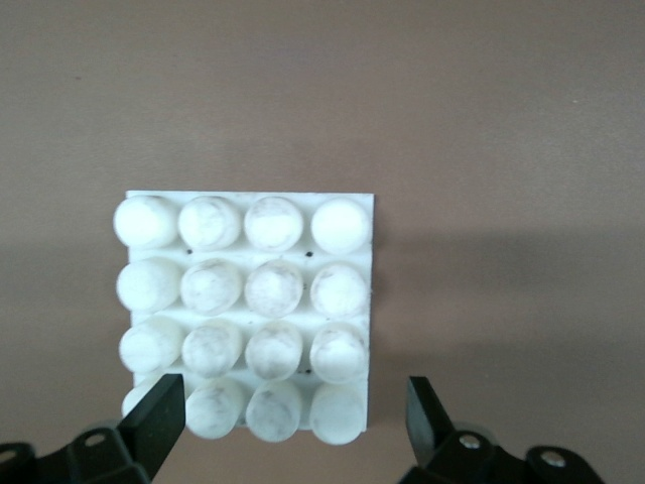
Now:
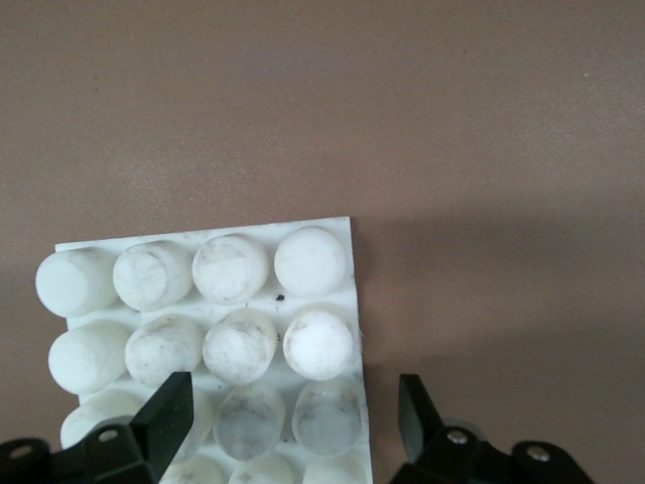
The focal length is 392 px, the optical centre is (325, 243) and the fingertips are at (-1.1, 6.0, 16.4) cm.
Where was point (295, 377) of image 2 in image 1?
[316, 318]
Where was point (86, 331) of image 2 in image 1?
[150, 262]
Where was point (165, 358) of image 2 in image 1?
[215, 290]
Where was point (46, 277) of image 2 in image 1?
[125, 214]
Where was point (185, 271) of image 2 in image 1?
[238, 222]
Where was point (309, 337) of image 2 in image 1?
[333, 284]
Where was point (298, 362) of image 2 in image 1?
[322, 303]
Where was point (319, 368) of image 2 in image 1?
[338, 310]
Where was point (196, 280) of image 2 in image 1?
[246, 230]
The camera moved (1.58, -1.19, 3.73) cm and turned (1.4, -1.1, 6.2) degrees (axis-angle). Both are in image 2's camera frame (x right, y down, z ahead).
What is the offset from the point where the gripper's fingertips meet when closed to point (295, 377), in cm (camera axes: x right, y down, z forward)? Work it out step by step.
Match in image 1: (316, 318)
Lens distortion: small
With the camera's turn undone = (316, 318) rotated by (-1.4, 1.1, -6.2) degrees = (332, 328)
Shift in y = 328 - 377 = -49 px
Pixels from centre = 328 - 243 = 85 px
Depth = (focal length · move down - pixels from centre · move ahead) / shift = (392 · (-1.19) - 85 · 3.73) / (-49) = (-466.48 - 317.05) / (-49) = -783.53 / (-49) = 16.0 cm
Right of the camera = (x - centre x) · depth / focal length = (295 - 325) · 16.0 / 392 = -1.2 cm
Down from the camera = (y - centre y) · depth / focal length = (377 - 243) · 16.0 / 392 = 5.5 cm
From the fingertips = (right, down, depth) - fingertips = (-1.2, 5.5, 16.0) - (-1.1, 6.0, 16.4) = (-0.1, -0.5, -0.4) cm
Between the fingers? yes
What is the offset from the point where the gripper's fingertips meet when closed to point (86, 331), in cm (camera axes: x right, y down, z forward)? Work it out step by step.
Match in image 1: (150, 262)
Lens distortion: small
With the camera's turn undone = (150, 262) rotated by (-1.4, 1.1, -6.2) degrees = (162, 290)
Shift in x = 162 - 86 = 76 px
Pixels from centre = 162 - 325 = -163 px
Depth = (focal length · move right - pixels from centre · move ahead) / shift = (392 · 1.58 - (-163) · 3.73) / 76 = (619.36 - (-607.99)) / 76 = 1227.35 / 76 = 16.1 cm
Right of the camera = (x - centre x) · depth / focal length = (86 - 325) · 16.1 / 392 = -9.8 cm
Down from the camera = (y - centre y) · depth / focal length = (331 - 243) · 16.1 / 392 = 3.6 cm
From the fingertips = (right, down, depth) - fingertips = (-9.8, 3.6, 16.1) - (-1.1, 6.0, 16.4) = (-8.7, -2.4, -0.3) cm
Between the fingers? no
